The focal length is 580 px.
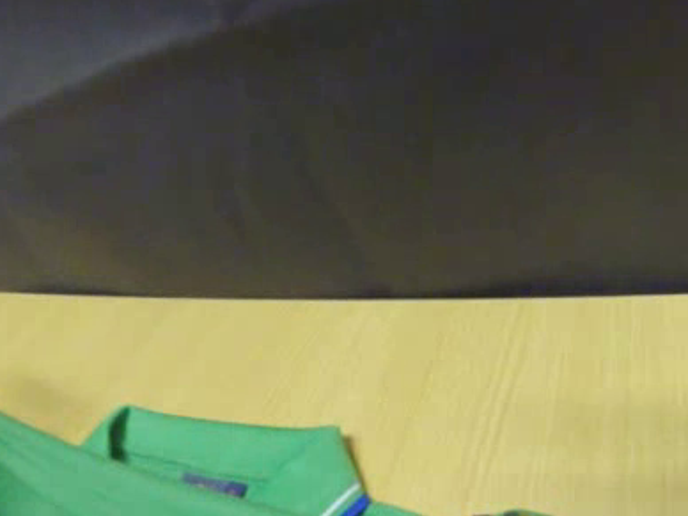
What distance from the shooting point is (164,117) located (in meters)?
0.293

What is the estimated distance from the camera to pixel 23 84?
32.1 centimetres

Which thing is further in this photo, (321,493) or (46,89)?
(46,89)

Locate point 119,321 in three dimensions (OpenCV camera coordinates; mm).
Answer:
(-172, 51, 407)

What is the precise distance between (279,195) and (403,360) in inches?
4.58

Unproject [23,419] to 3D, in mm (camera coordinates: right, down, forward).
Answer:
(-234, 120, 341)

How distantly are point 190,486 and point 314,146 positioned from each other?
0.183m

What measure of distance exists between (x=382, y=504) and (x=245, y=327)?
0.170 meters

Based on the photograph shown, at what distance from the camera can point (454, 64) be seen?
214mm

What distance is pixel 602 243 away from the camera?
0.806ft

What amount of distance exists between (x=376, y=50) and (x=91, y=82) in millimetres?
179

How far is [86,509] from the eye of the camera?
0.771 ft

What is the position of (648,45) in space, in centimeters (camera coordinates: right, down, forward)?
(10.7, -9.2, 17.5)

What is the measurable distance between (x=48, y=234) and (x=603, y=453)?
43.1 centimetres

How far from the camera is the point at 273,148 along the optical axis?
0.280 m

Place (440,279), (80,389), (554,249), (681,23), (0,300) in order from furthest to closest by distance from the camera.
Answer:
(0,300), (80,389), (440,279), (554,249), (681,23)

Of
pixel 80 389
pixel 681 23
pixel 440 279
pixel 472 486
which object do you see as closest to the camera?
pixel 681 23

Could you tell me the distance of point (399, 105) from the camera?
0.237m

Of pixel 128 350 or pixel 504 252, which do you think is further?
pixel 128 350

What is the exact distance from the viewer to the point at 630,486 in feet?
0.551

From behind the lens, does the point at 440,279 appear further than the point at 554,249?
Yes

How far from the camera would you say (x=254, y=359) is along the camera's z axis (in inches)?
12.35

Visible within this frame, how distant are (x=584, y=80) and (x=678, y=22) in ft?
0.151
